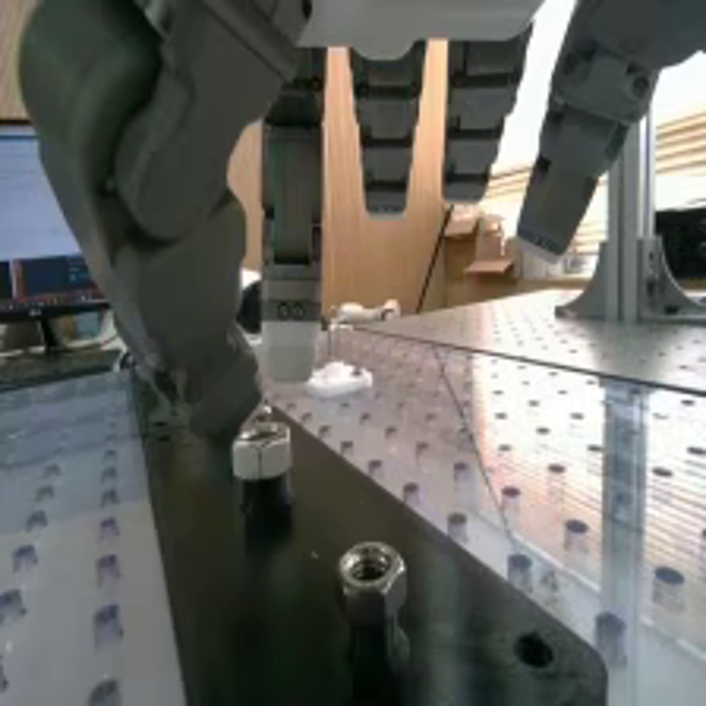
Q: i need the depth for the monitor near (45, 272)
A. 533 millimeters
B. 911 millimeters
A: B
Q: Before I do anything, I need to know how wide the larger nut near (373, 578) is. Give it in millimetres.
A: 12 millimeters
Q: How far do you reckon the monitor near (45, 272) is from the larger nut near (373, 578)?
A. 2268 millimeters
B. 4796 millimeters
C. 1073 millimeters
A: C
